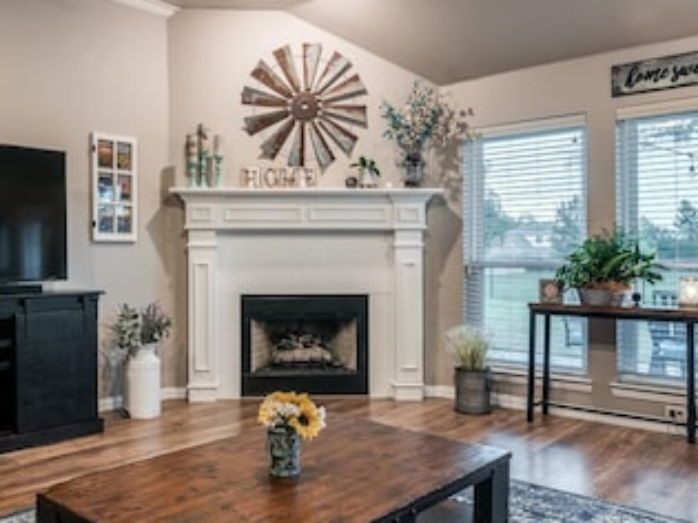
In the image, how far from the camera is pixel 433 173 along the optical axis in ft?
17.7

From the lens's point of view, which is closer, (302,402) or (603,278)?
(302,402)

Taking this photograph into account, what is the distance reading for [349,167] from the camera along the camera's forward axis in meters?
5.32

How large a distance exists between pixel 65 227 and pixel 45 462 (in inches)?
60.3

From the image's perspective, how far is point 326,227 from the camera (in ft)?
16.8

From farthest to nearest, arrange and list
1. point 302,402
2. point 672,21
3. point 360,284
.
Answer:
1. point 360,284
2. point 672,21
3. point 302,402

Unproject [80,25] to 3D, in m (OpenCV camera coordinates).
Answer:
(-1.93, -1.69, 4.41)

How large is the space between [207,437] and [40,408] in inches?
40.4

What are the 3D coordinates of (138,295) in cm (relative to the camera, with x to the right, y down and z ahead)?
(-162, 26, 478)

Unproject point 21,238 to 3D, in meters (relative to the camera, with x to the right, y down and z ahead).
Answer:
(-2.07, -0.14, 3.82)

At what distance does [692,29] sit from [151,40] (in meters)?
3.71

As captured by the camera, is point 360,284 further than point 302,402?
Yes

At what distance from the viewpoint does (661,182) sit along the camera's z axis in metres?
4.69

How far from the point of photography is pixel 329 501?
193cm

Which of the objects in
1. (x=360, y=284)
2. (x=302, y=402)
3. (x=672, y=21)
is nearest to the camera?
(x=302, y=402)

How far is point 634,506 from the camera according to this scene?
317 centimetres

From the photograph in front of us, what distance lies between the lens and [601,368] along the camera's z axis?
4841 millimetres

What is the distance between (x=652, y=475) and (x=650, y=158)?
7.01ft

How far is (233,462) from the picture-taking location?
2.24 metres

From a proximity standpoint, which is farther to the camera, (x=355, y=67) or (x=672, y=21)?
(x=355, y=67)

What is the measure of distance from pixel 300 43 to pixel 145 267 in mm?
2182

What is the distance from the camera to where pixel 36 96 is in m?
4.15

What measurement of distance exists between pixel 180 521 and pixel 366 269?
3.61 metres
